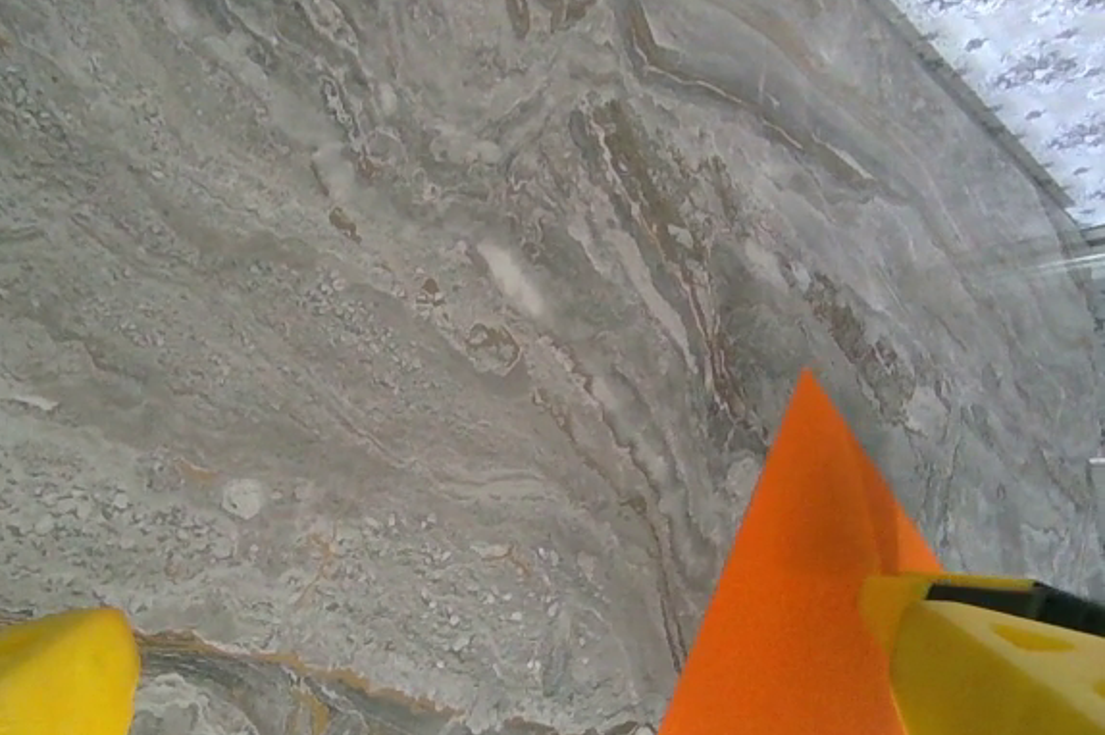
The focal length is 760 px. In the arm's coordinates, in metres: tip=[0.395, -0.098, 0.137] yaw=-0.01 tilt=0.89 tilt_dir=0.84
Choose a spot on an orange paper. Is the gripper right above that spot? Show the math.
Orange paper: pixel (782, 730)
Going straight down, the gripper lands at: (201, 573)
Gap right in the picture ≈ 0.254 m
Gap up in the picture ≈ -0.082 m
Picture right, in the arm's axes = (cos(yaw), sin(yaw)) = (cos(-0.01), sin(-0.01)) = (1.000, -0.010)
Picture up, in the arm's axes = (-sin(yaw), cos(yaw)) = (0.010, 1.000)
Move = gap right * picture right + gap up * picture up = 0.254 * (1.000, -0.010) + (-0.082) * (0.010, 1.000) = (0.253, -0.085) m
Goal = tip + move = (0.395, -0.098) + (0.253, -0.085) = (0.648, -0.183) m
Distance to move = sqrt(0.253^2 + (-0.085)^2) = 0.267 m
Lined up (within 0.02 m)? 0.267 >= 0.02, so no
